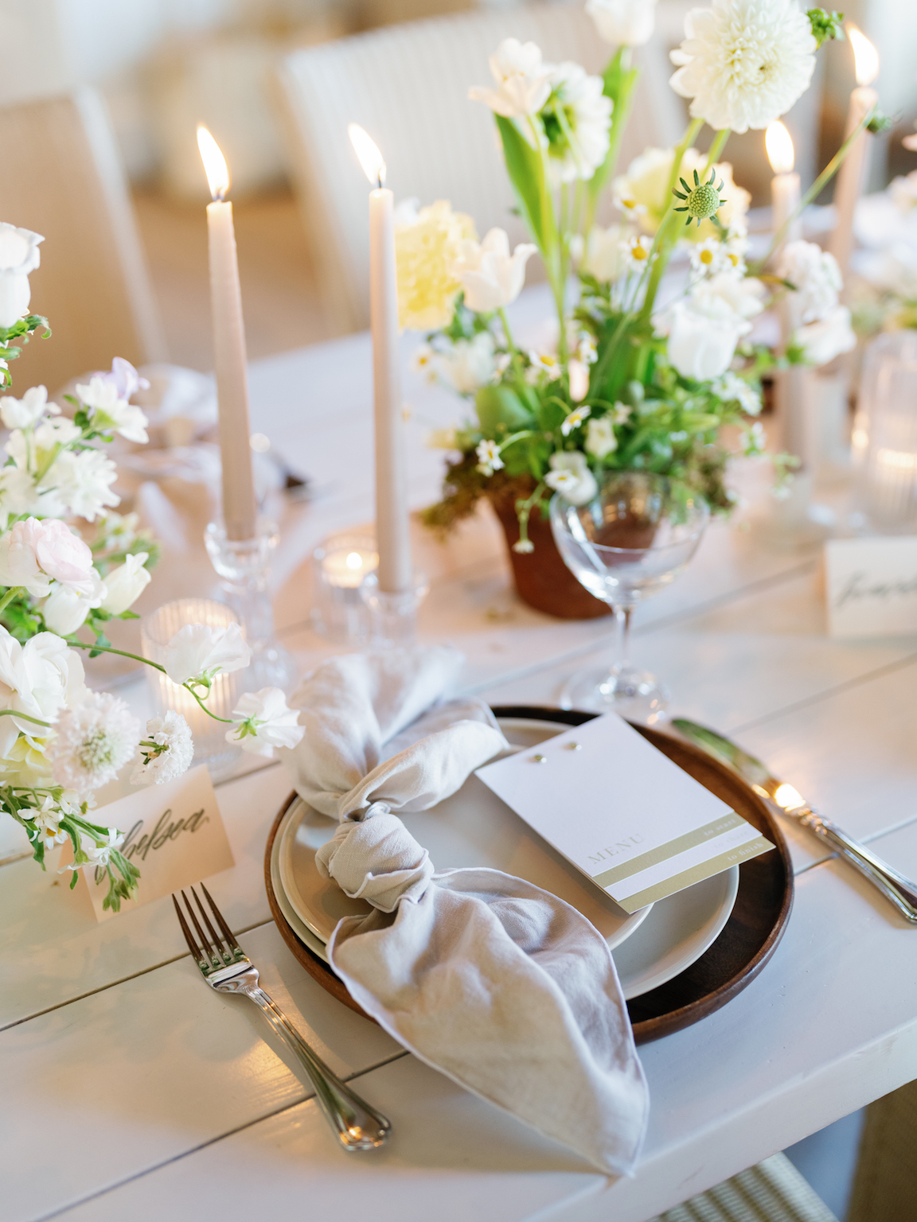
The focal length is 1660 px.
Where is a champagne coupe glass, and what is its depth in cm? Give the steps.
Pixel: (626, 574)
Edges: (611, 710), (636, 473)
Apparent span = √((636 - 611)² + (710 - 473)²) = 238 px
Physical span ≈ 17.8 cm
Distance from the camera = focal length × physical span / apparent span = 1660 × 17.8 / 238 = 124.2 cm
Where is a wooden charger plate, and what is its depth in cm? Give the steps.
Pixel: (716, 962)
Edges: (271, 903), (789, 896)
Apparent span = √((789 - 271)² + (903 - 896)²) = 518 px
Physical span ≈ 30.3 cm
Distance from the camera = focal length × physical span / apparent span = 1660 × 30.3 / 518 = 97.1 cm
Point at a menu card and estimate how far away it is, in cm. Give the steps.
Pixel: (624, 813)
Edges: (487, 764), (746, 859)
Apparent span = √((746 - 487)² + (859 - 764)²) = 276 px
Physical span ≈ 17.3 cm
Distance from the camera = focal length × physical span / apparent span = 1660 × 17.3 / 276 = 104.1 cm
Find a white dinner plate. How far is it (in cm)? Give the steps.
Pixel: (510, 854)
Edges: (275, 840), (727, 913)
Apparent span = √((727 - 275)² + (913 - 840)²) = 458 px
Physical span ≈ 27.8 cm
Distance from the camera = focal length × physical span / apparent span = 1660 × 27.8 / 458 = 100.8 cm
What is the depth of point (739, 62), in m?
1.041
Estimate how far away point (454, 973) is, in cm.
90.0
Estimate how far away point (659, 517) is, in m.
1.247
